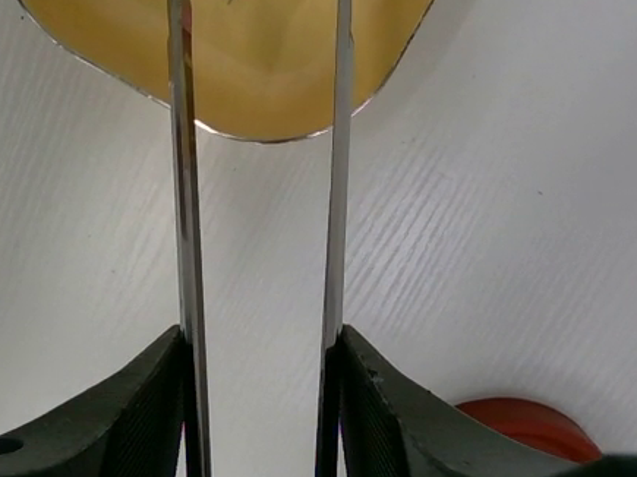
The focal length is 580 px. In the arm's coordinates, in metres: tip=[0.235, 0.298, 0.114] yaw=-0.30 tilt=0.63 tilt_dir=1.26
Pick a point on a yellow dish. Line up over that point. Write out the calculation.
Yellow dish: at (245, 60)
Spot straight below the gripper: (261, 247)
Gap right in the image ≈ -0.006 m
Gap up in the image ≈ 0.074 m
Image right, in the arm's axes = (cos(yaw), sin(yaw)) = (cos(-0.30), sin(-0.30)) = (0.955, -0.296)
Image up, in the arm's axes = (-sin(yaw), cos(yaw)) = (0.296, 0.955)
Move = gap right · image right + gap up · image up = -0.006 · (0.955, -0.296) + 0.074 · (0.296, 0.955) = (0.016, 0.072) m
Goal = tip + move = (0.235, 0.298) + (0.016, 0.072) = (0.251, 0.370) m
Length of the move = √(0.016² + 0.072²) = 0.074 m
Already lined up (within 0.02 m)? 0.074 ≥ 0.02, so no
